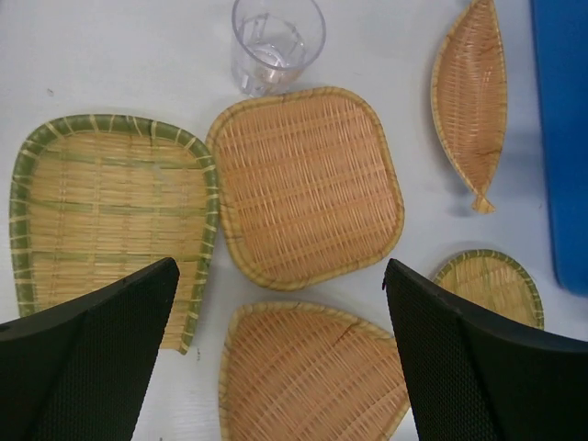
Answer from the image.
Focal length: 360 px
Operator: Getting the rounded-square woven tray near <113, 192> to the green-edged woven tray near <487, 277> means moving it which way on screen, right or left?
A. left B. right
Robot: B.
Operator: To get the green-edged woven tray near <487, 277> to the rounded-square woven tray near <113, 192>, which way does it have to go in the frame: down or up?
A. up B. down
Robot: A.
